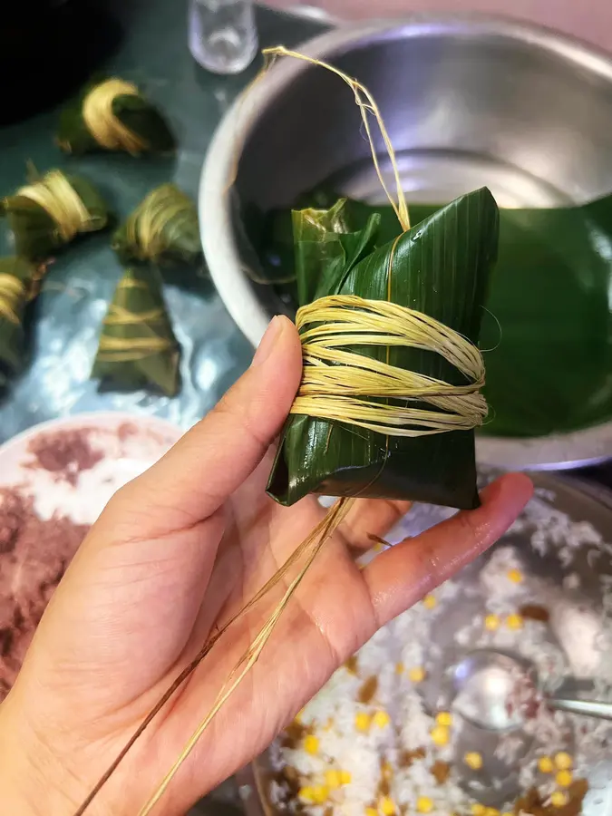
the wrapped rice dumpling at (420, 286) width across	4 centimeters
